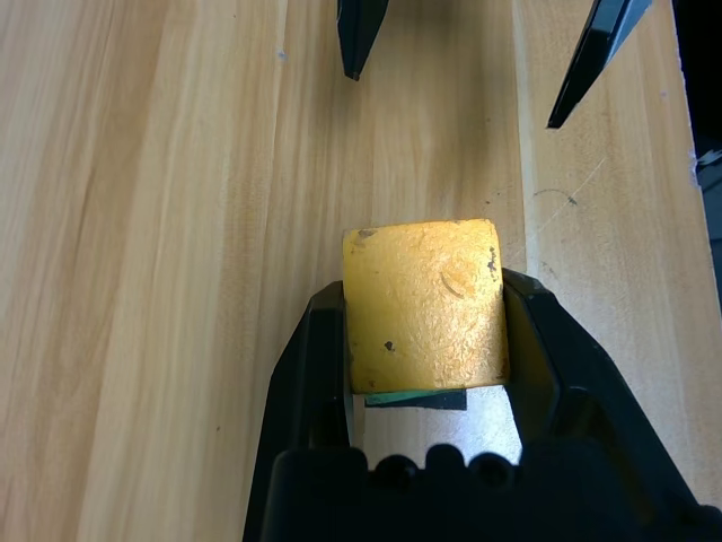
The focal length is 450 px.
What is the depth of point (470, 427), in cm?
21.2
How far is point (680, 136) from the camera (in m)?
0.237
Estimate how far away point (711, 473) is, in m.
0.201
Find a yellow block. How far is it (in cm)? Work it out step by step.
Position in the image: (422, 282)
Edges: (418, 224), (430, 389)
Size in the image = √((430 - 418)² + (389 - 224)²) = 165 px
Real size ≈ 4.1 cm
Depth = focal length · real size / size in the image = 450 · 4.1 / 165 = 11.2 cm
